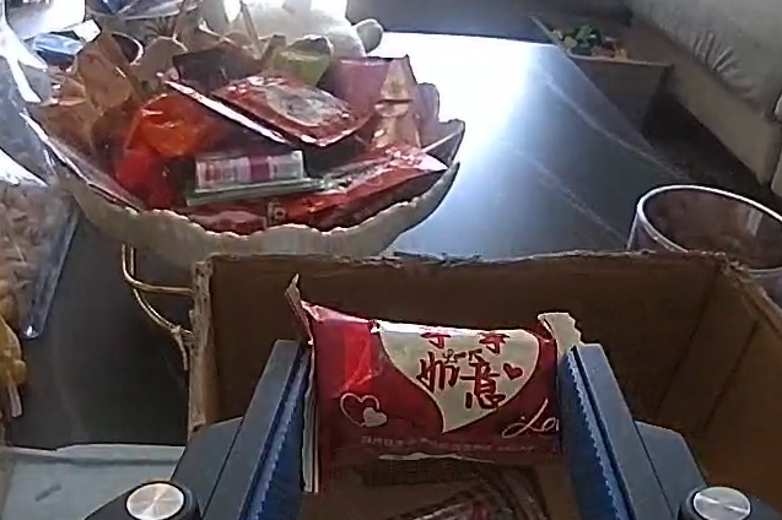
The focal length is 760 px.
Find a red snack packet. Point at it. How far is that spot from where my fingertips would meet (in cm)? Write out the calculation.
Where the fingertips would meet: pixel (435, 369), depth ~ 13.1 cm
Red snack packet: pixel (394, 386), depth ~ 11.0 cm
Ahead = object depth - fingertip depth = 11.0 - 13.1 = -2.1 cm
Right of the fingertips ~ -0.6 cm
Down from the fingertips ~ -0.3 cm
Total distance = sqrt(ahead**2 + right**2 + down**2) = sqrt((-2.1)**2 + (-0.6)**2 + (-0.3)**2) = 2.2 cm
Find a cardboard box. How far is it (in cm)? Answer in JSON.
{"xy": [707, 358], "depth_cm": 33.3}
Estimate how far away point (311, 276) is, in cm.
28.5
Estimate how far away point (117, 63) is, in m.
0.475
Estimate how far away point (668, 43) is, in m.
1.679
